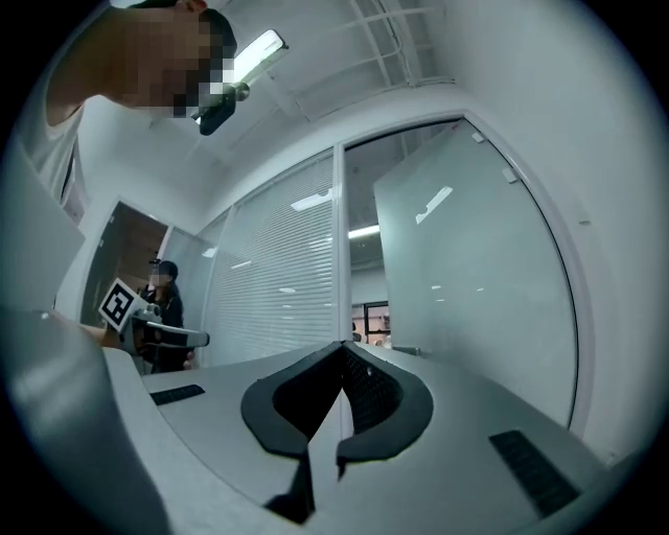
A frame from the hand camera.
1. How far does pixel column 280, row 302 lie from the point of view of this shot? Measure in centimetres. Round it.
approx. 70 centimetres
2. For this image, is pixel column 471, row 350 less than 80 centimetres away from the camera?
yes
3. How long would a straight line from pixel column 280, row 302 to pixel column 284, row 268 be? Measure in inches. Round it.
approx. 7 inches
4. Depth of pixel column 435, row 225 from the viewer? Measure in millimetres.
approx. 552 millimetres
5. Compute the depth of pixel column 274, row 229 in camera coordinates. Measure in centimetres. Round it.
approx. 92 centimetres
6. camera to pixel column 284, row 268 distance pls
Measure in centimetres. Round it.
approx. 76 centimetres
